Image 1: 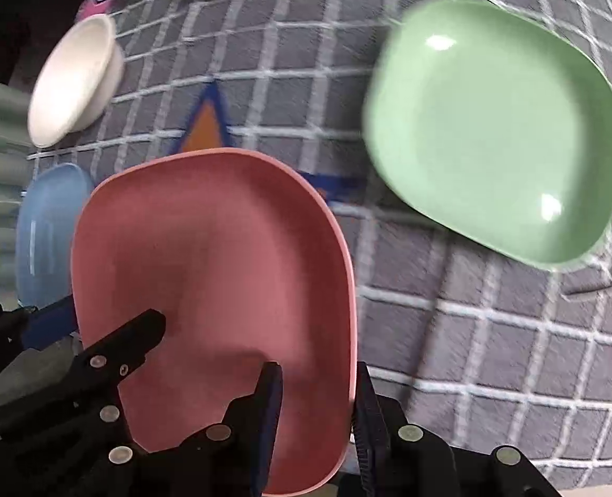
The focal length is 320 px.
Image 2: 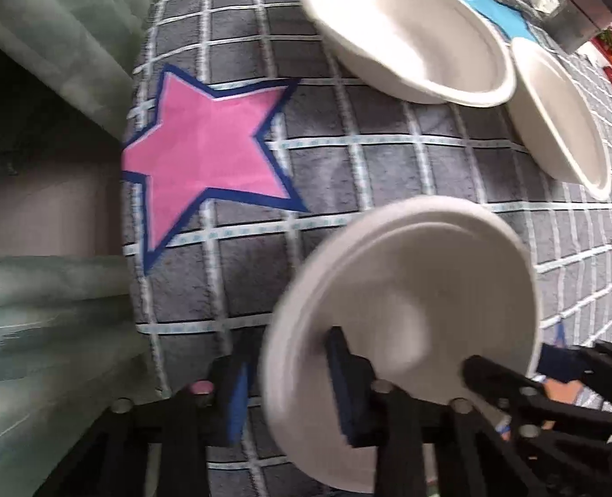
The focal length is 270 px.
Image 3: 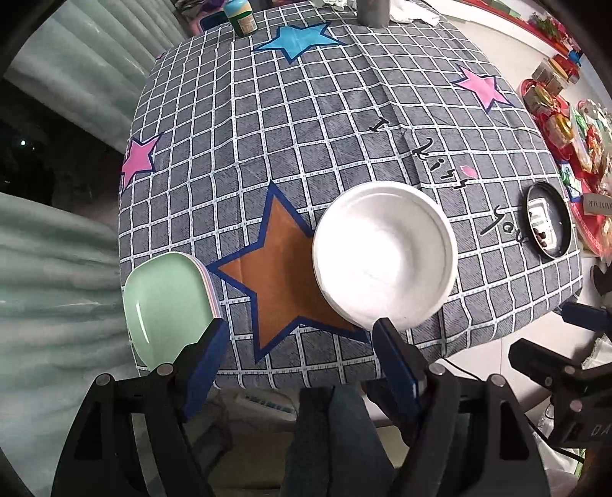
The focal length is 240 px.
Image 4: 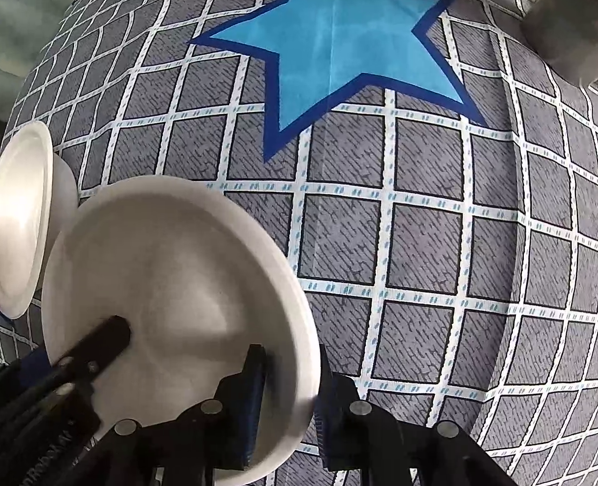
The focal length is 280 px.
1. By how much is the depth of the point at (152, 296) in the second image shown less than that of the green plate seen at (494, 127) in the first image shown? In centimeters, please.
2.6
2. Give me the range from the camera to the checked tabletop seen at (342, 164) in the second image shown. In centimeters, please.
18.2
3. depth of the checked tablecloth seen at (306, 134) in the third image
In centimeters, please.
26.5
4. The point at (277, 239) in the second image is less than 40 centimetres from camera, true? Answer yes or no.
yes
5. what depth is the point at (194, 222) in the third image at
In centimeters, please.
27.9
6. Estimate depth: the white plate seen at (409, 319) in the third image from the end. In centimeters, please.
15.8
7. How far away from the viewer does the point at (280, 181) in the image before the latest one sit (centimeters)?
26.2
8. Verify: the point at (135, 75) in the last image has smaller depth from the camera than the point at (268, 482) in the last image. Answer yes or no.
no
